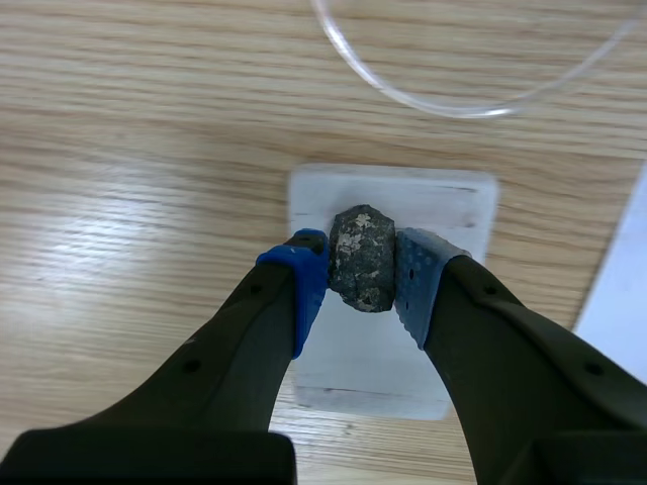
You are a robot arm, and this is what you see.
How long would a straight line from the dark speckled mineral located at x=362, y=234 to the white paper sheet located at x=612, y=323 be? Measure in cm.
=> 9.8 cm
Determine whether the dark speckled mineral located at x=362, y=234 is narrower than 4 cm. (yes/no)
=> yes
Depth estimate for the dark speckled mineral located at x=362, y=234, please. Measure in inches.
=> 5.0 in
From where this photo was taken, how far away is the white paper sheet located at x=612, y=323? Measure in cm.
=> 14.2 cm
